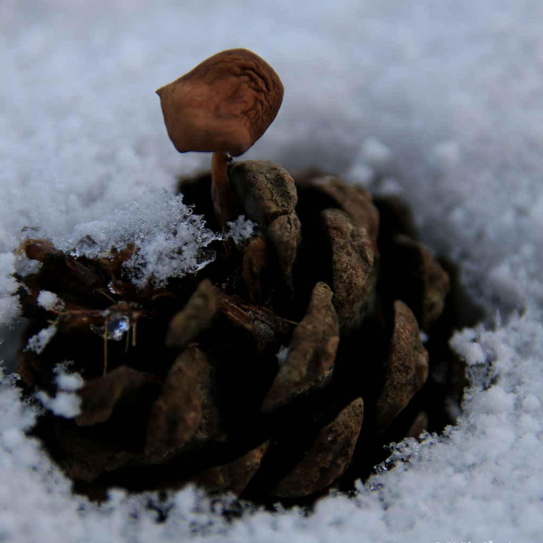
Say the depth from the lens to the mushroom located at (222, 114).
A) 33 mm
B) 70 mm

B

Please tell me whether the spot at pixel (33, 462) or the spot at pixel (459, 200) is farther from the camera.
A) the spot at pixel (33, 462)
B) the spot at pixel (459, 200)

B

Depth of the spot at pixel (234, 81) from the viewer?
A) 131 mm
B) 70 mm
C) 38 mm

B

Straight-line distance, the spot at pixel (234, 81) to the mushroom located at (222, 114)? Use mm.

5 mm

